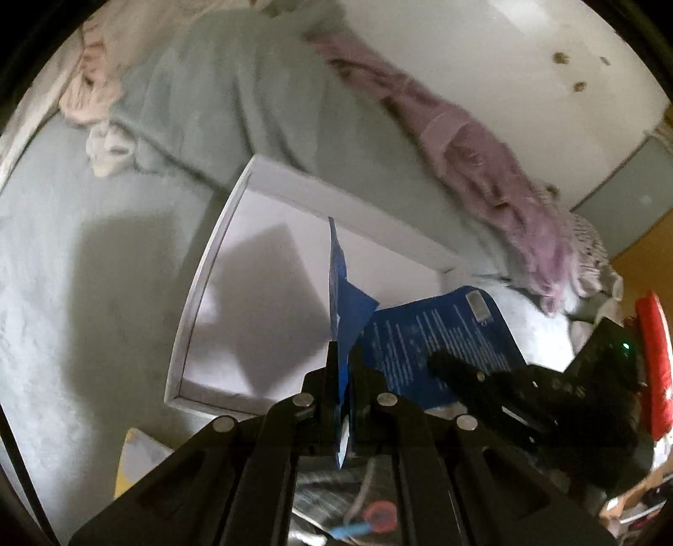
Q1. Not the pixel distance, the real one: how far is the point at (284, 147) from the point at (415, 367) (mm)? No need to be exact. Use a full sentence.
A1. The distance separating the point at (284, 147) and the point at (415, 367) is roughly 215 mm.

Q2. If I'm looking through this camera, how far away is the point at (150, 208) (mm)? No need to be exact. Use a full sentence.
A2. The distance from the camera to the point at (150, 208) is 193 mm.

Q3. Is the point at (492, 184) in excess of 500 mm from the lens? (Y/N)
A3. N

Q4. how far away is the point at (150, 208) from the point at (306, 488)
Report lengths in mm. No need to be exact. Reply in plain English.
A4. Straight-line distance, the point at (306, 488) to the point at (150, 208): 284 mm.

